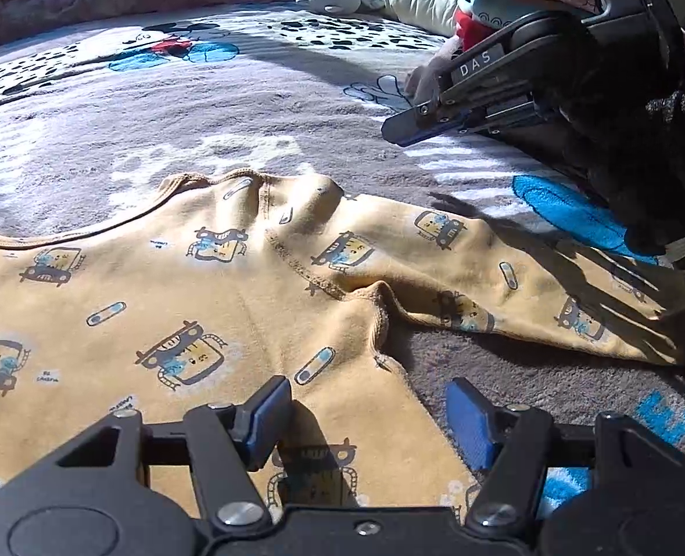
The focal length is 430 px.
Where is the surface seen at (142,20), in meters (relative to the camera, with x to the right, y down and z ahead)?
(-0.454, -0.572, 0.764)

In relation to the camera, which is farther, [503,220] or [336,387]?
[503,220]

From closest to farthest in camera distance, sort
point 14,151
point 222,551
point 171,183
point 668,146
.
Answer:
1. point 222,551
2. point 668,146
3. point 171,183
4. point 14,151

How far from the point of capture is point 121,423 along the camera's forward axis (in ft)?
0.278

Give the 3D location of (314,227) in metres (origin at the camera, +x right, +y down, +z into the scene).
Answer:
(-0.015, -0.027, 0.234)

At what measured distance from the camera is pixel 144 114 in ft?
1.136

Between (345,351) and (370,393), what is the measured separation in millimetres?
22

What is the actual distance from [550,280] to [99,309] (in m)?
0.236

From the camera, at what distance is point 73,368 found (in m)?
0.152

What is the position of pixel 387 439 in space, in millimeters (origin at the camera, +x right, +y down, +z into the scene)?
(16, 58, 149)

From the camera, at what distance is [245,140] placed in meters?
0.323

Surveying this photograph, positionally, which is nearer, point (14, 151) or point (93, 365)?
point (93, 365)

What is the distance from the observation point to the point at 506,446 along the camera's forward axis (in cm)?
8.0

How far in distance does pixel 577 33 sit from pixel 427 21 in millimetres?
799

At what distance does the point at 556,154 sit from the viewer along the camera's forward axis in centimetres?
37.0

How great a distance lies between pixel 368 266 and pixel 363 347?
0.045 m

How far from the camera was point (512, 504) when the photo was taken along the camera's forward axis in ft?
0.197

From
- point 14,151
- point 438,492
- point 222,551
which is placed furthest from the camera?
point 14,151

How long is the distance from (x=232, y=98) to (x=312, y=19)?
1.612 ft

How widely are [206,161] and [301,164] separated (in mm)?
70

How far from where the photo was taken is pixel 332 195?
0.259 m

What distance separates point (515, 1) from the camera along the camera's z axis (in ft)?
0.990
